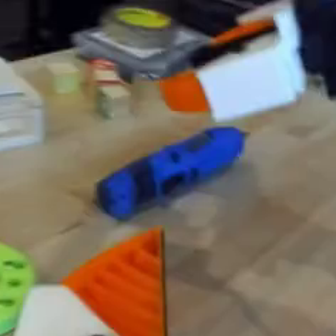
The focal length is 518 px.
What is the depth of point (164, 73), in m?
0.738
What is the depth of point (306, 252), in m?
0.506
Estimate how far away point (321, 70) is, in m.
0.332
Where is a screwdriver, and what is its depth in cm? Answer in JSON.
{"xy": [171, 170], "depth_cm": 51.2}
